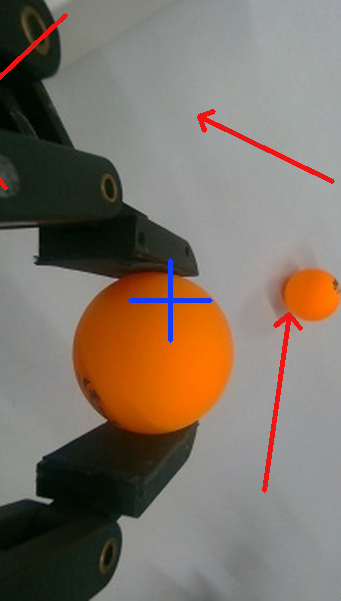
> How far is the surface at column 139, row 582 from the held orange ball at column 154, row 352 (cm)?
25.4 centimeters
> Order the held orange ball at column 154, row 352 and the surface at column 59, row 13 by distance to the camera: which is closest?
the held orange ball at column 154, row 352
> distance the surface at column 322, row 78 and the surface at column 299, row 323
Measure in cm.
18.8 centimeters
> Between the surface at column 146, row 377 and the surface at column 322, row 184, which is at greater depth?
the surface at column 322, row 184
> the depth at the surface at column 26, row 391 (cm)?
18.8 centimeters
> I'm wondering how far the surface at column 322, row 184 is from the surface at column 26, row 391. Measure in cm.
26.3 centimeters
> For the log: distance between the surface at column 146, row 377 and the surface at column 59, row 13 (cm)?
18.2 centimeters
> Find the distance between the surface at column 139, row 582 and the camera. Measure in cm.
24.6 centimeters
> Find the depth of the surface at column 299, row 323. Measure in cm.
29.4 centimeters
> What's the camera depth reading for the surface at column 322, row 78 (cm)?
26.9 centimeters
